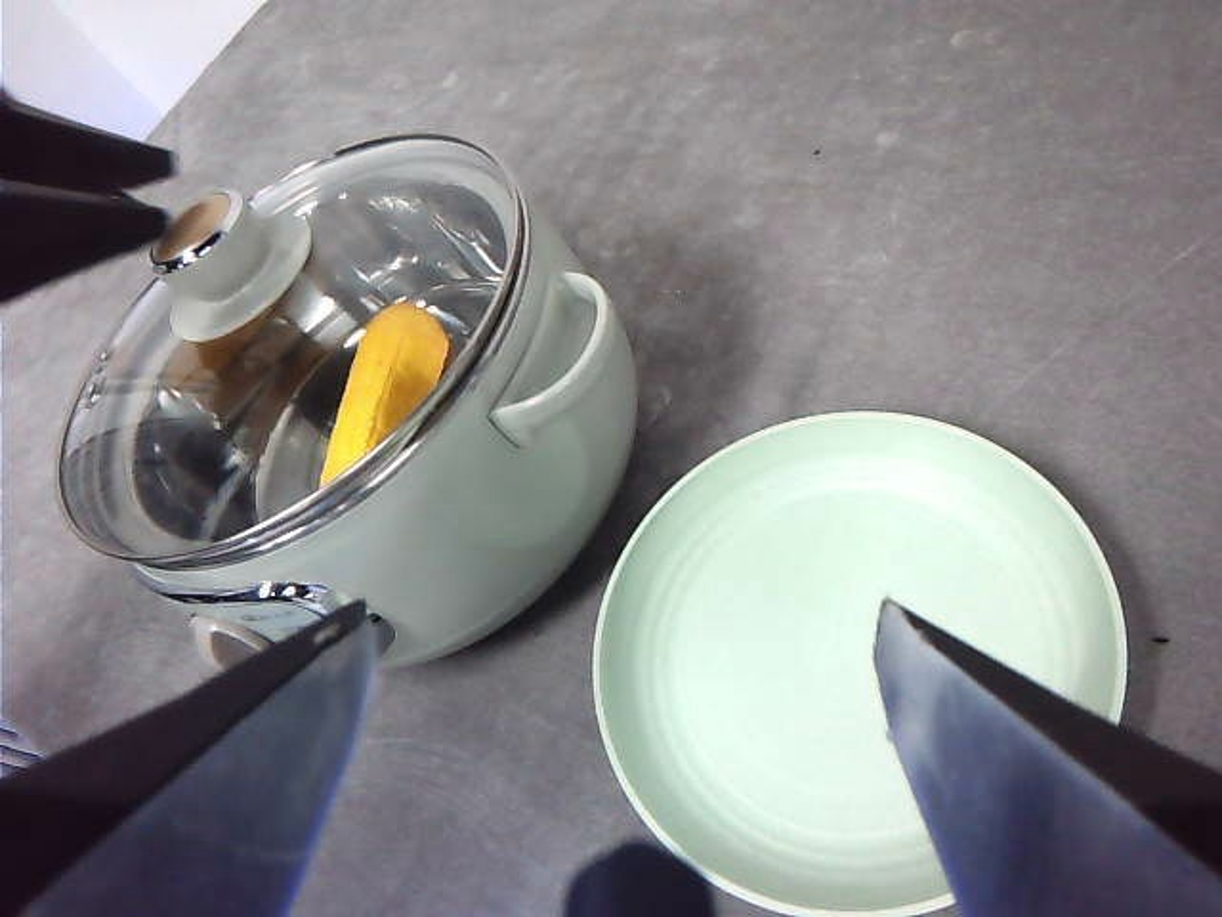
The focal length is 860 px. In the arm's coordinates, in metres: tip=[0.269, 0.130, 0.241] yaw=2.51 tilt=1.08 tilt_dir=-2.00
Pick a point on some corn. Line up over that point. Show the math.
Corn: at (384, 388)
Going straight down, the gripper lands at: (839, 905)
Gap right in the picture ≈ -0.181 m
Gap up in the picture ≈ 0.231 m
Picture right, in the arm's axes = (cos(yaw), sin(yaw)) = (cos(2.51), sin(2.51)) = (-0.807, 0.590)
Picture up, in the arm's axes = (-sin(yaw), cos(yaw)) = (-0.590, -0.807)
Move = gap right * picture right + gap up * picture up = -0.181 * (-0.807, 0.590) + 0.231 * (-0.590, -0.807) = (0.010, -0.293) m
Target = tip + move = (0.269, 0.130) + (0.010, -0.293) = (0.279, -0.163) m
Distance to move = sqrt(0.010^2 + (-0.293)^2) = 0.293 m
Already lined up (within 0.02 m)? 0.293 >= 0.02, so no
